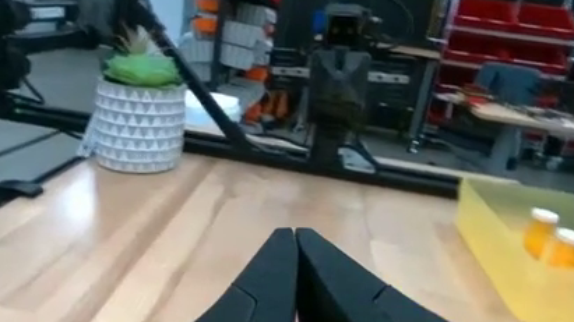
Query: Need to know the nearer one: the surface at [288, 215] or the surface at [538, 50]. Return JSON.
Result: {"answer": "surface at [288, 215]"}
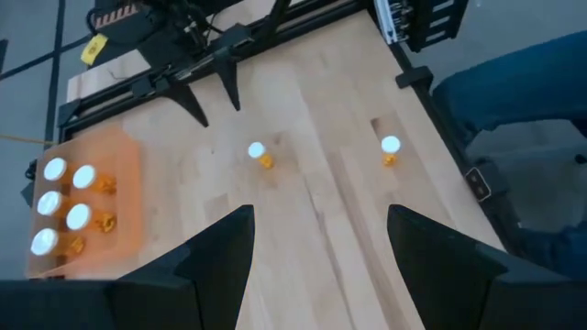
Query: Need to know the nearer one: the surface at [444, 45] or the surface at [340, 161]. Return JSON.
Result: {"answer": "surface at [340, 161]"}
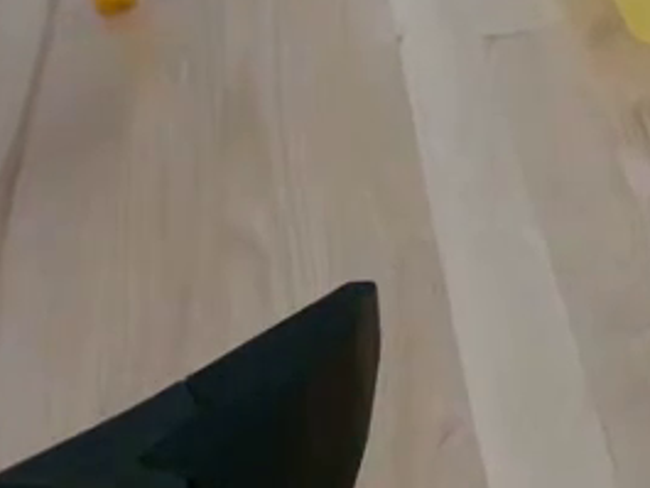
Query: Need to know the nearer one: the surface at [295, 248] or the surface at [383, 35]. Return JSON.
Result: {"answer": "surface at [295, 248]"}
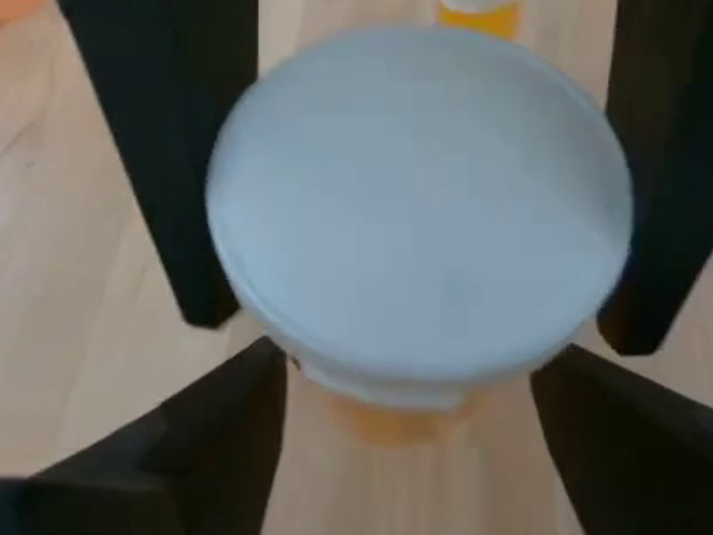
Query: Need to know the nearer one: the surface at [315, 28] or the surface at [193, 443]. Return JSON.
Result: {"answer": "surface at [193, 443]"}
